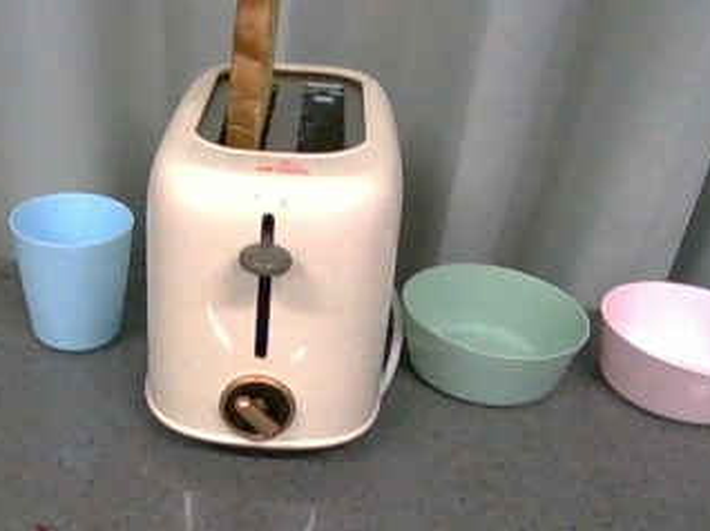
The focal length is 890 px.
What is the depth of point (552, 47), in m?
0.589
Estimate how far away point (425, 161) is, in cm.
64.3
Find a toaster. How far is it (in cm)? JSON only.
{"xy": [273, 311], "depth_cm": 43.6}
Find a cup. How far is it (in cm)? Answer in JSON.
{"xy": [70, 317], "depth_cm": 56.9}
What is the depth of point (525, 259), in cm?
69.1
